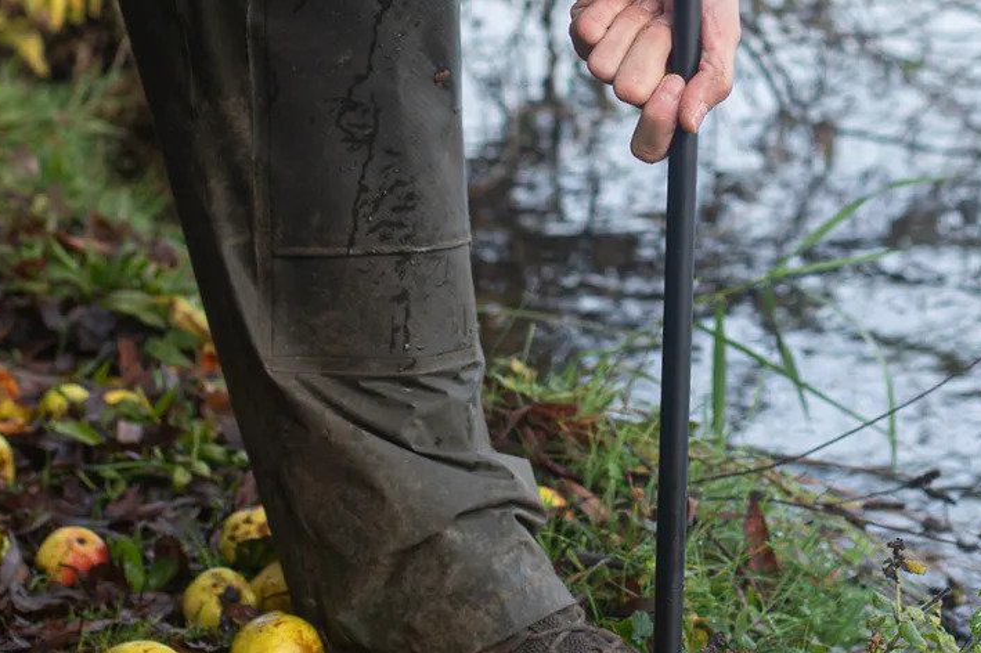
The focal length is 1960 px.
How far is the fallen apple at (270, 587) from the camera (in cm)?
272.9
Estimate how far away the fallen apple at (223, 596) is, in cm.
269.3
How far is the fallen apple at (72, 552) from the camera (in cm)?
279.9
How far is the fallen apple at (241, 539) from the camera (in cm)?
286.5
